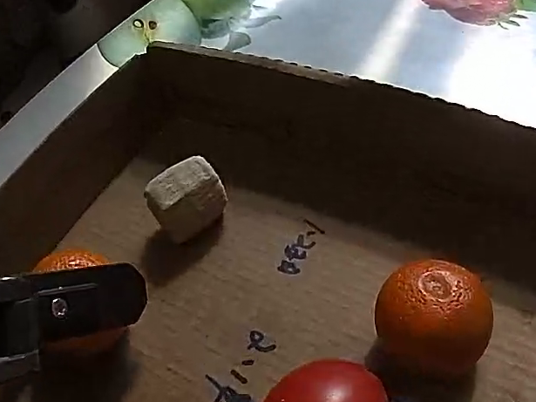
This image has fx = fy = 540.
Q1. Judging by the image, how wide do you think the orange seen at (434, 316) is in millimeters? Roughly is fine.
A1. about 32 mm

